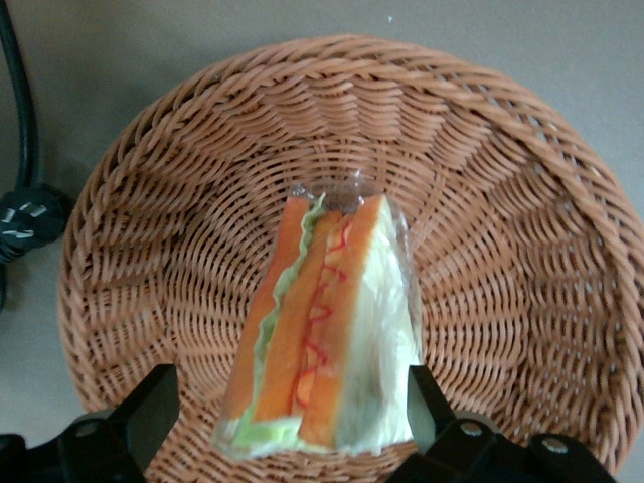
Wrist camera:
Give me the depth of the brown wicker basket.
around 20.3 cm
